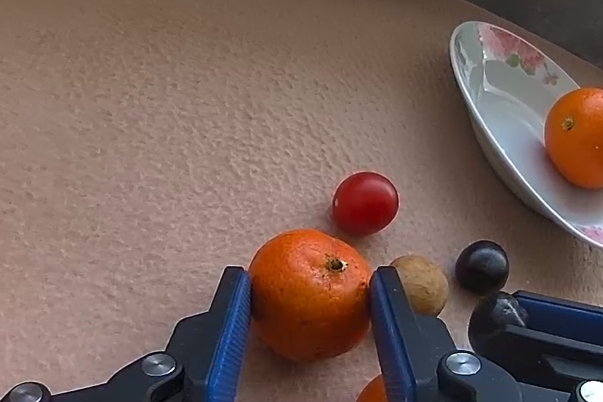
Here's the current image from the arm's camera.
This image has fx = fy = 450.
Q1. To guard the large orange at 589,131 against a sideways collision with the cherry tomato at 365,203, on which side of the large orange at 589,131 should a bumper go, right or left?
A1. left

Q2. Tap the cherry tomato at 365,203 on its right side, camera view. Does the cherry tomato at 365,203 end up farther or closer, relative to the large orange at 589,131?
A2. farther

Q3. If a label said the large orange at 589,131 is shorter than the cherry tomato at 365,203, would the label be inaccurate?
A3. yes

